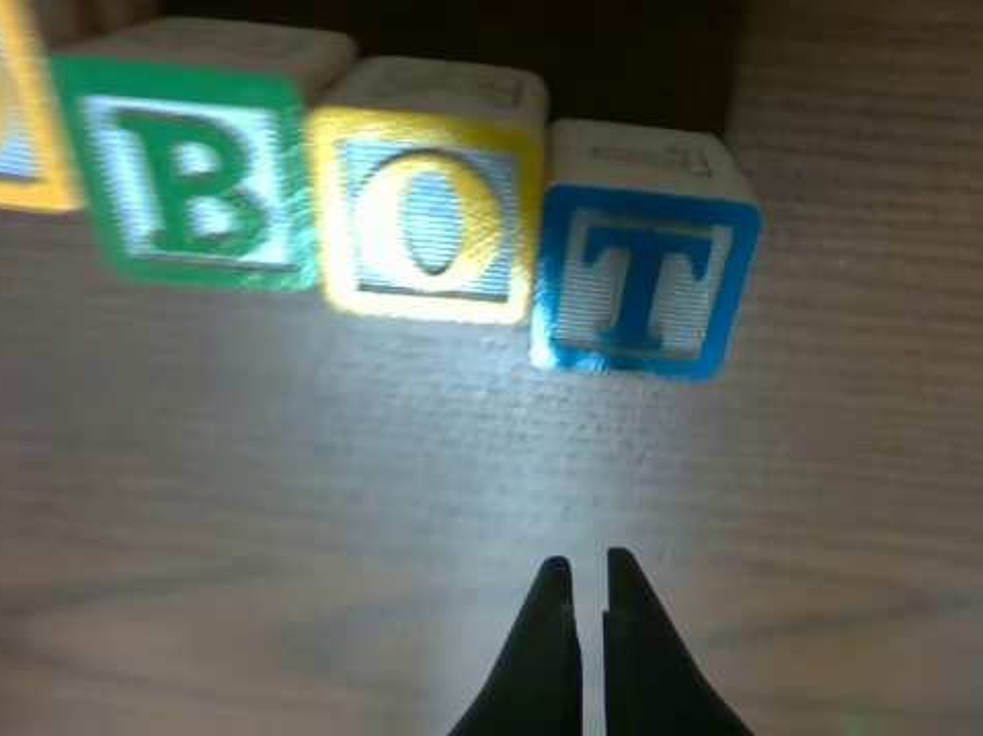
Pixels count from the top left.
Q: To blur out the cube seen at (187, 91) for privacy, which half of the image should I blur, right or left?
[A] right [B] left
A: [B]
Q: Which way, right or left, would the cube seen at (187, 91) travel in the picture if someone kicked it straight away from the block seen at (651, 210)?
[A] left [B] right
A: [A]
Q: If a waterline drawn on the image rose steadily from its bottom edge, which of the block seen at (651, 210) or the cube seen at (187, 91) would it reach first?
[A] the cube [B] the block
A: [B]
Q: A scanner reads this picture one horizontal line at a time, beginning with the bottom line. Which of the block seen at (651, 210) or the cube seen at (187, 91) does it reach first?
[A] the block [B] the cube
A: [A]
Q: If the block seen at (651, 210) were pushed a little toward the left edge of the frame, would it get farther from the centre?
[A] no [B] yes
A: [A]
